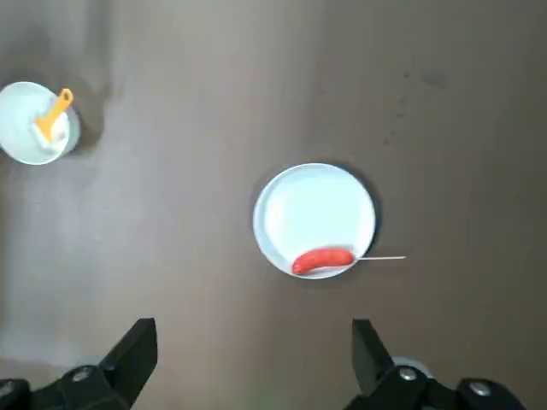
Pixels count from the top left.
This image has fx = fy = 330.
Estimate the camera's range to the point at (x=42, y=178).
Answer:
approximately 55cm
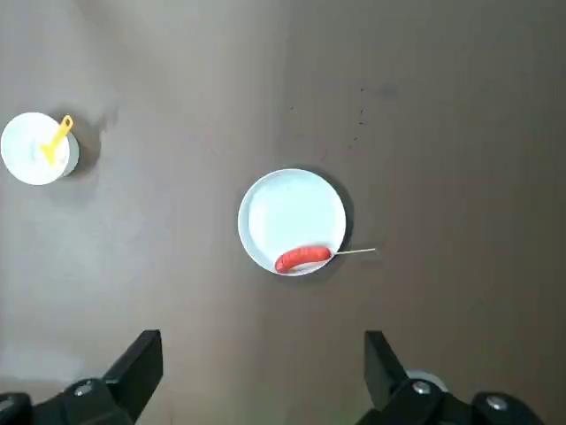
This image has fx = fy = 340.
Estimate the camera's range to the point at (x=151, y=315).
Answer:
approximately 63cm
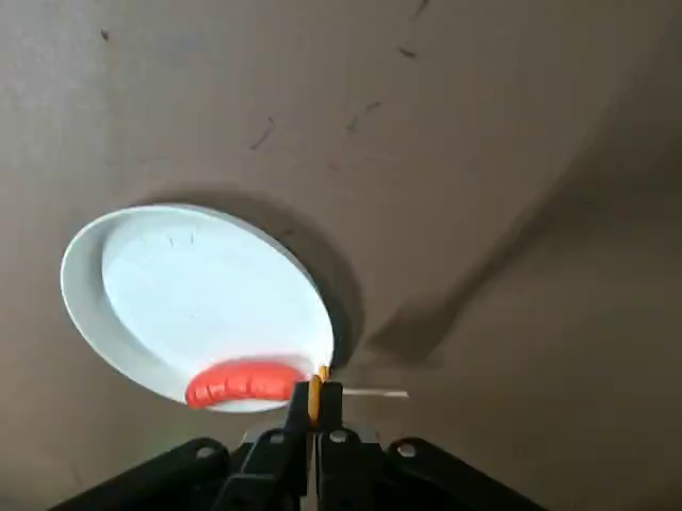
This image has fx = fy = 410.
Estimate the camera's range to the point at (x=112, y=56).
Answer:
approximately 20cm
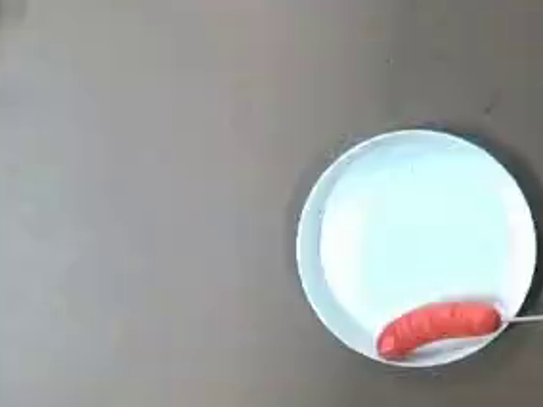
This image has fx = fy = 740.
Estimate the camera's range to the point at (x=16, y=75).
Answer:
approximately 63cm
